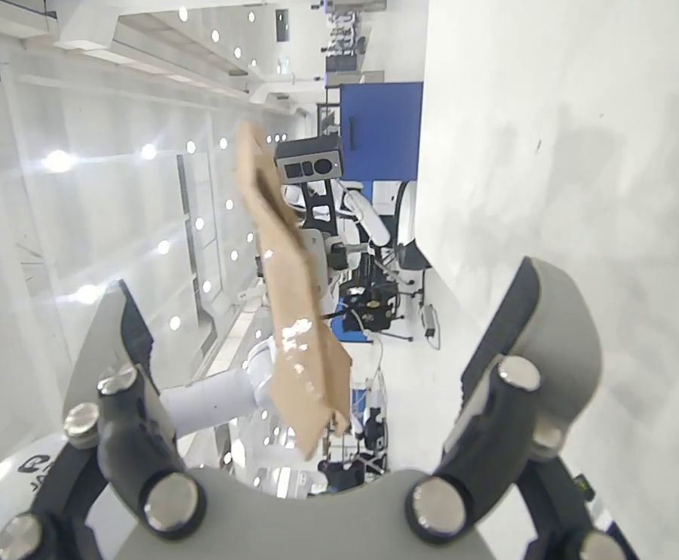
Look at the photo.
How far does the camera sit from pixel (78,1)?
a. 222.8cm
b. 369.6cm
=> b
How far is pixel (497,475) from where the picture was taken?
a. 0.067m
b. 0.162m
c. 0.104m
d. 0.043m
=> a
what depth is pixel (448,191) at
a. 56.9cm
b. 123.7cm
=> a
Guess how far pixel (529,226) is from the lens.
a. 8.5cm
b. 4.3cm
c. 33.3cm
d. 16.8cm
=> c
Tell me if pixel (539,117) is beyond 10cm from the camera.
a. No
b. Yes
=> b
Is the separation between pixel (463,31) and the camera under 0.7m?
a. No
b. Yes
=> b
